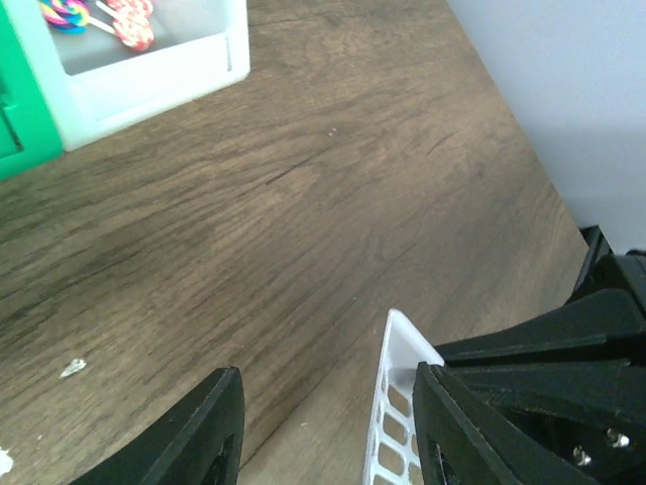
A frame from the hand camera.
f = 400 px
How far away does the table located at (303, 202) sit from the point where this was shot, in cm? No need to be exact. About 28 cm
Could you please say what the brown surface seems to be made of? Wood or wood-look laminate
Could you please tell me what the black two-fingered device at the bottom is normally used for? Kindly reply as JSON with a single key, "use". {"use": "gripping and holding objects"}
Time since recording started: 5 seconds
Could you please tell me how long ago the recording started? 5 seconds
camera to pixel (359, 411) distance pls
(Unit: cm) No need to be exact. About 26 cm
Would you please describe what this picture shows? A black gripper holds a white piece with holes in it above a brown wood-grained surface, with a white and green container holding colourful swirled items at the upper left.
